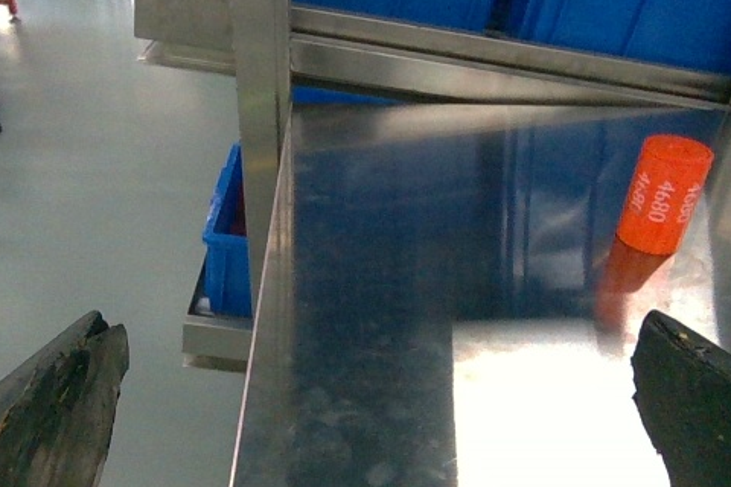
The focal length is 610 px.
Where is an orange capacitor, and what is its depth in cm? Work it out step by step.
Location: (673, 163)
Opposite edges: (645, 252), (683, 136)
Apparent size = sqrt((683 - 645)**2 + (252 - 136)**2) = 122 px
Real size ~ 9.4 cm
Distance from the camera = focal length * real size / apparent size = 610 * 9.4 / 122 = 47.0 cm
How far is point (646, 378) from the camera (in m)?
0.099
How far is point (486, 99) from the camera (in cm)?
76.7
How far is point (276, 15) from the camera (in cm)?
69.9
